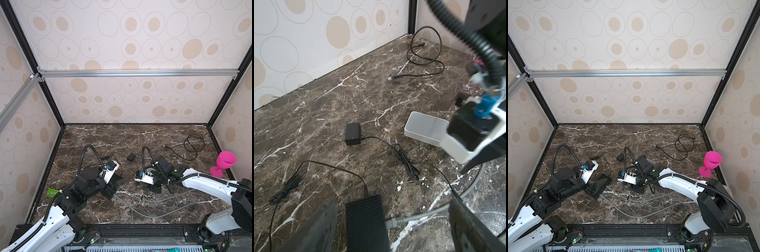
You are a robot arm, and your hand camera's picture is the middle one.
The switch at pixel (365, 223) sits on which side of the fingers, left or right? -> Left
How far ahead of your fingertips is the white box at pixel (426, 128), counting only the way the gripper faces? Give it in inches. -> 10.0 in
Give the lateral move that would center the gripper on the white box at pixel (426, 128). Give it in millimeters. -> 89 mm to the right
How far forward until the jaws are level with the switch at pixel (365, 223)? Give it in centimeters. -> 8.5 cm
